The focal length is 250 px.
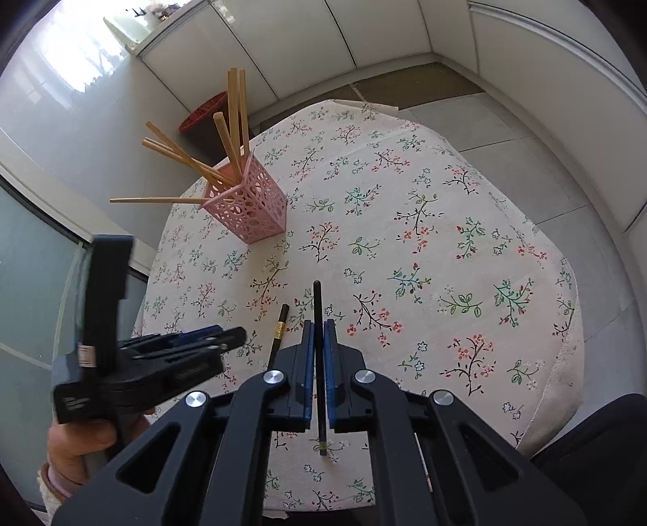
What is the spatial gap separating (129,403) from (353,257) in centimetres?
25.1

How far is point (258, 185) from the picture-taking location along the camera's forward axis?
0.966 ft

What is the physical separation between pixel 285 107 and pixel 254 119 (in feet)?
0.553

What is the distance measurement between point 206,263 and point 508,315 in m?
0.421

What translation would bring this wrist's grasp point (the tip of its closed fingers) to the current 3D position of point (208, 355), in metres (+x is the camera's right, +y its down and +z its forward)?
(-0.071, 0.018, 0.009)

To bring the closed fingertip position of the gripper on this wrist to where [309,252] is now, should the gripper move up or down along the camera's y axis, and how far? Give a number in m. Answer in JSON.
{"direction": "up", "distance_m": 0.055}

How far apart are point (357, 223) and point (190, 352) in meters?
0.230

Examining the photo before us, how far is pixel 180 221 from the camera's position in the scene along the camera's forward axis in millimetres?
490

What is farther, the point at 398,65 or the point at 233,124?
the point at 398,65

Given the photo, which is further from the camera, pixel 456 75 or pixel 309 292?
pixel 456 75

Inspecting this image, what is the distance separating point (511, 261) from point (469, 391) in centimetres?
13.5

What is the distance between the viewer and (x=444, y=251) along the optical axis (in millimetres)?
238

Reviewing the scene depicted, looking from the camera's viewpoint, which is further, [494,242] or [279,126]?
[279,126]

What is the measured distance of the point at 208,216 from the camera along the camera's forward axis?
1.450 feet

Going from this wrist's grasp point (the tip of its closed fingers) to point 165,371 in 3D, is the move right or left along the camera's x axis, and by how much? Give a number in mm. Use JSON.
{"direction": "left", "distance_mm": 87}

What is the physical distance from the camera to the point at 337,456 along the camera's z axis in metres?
0.192

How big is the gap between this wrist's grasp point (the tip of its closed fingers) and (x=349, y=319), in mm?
125

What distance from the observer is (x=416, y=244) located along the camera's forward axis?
255 mm

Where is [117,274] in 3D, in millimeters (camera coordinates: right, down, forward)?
(-115, 4, 108)

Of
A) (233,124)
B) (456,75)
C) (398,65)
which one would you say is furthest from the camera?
(398,65)

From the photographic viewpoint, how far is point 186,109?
907 mm

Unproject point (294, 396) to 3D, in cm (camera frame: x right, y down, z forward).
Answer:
(-0.8, 4.0, 7.0)

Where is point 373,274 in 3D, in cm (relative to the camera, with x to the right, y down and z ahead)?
(5.7, 0.8, 26.1)

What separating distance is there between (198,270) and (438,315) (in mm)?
361

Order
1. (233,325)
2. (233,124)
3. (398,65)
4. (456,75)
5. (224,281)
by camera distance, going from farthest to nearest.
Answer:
1. (398,65)
2. (456,75)
3. (224,281)
4. (233,325)
5. (233,124)

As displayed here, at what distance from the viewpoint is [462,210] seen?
24.6 cm

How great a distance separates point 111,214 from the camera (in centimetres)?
50.1
